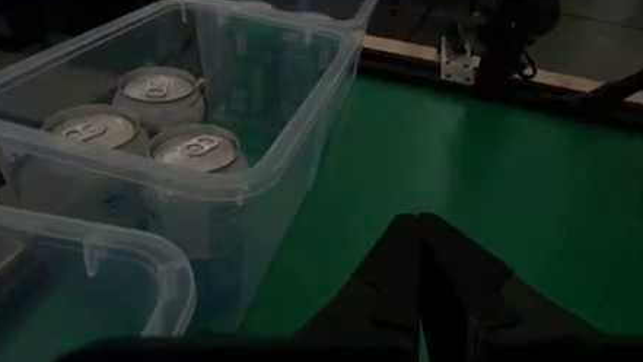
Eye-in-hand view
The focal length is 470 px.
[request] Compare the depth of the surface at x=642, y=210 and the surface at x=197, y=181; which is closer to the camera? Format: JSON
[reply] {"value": "surface at x=197, y=181"}
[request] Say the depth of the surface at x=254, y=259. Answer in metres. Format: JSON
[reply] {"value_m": 0.329}
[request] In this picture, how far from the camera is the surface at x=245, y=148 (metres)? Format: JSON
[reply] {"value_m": 0.519}
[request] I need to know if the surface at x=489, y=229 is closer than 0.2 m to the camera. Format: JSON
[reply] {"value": false}
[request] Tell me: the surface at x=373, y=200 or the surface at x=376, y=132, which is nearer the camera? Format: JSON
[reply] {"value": "surface at x=373, y=200"}
